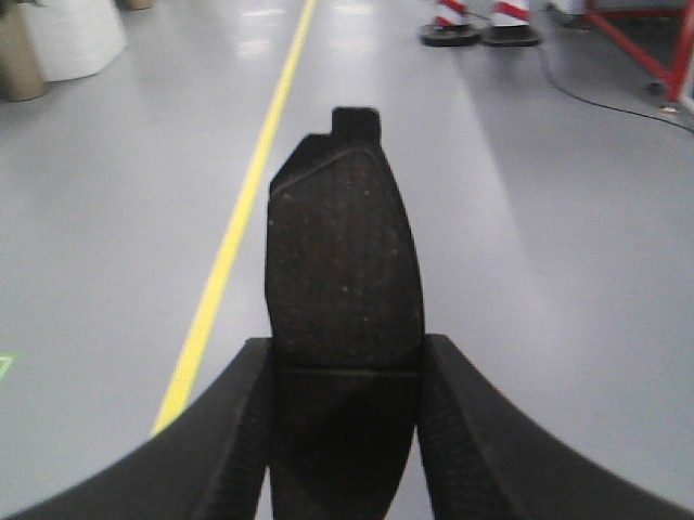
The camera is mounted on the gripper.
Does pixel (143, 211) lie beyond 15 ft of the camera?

nope

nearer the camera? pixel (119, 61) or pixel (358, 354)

pixel (358, 354)

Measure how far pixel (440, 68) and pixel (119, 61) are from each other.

6.9 ft

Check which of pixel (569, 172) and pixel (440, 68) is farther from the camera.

pixel (440, 68)

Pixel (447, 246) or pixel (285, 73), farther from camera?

pixel (285, 73)

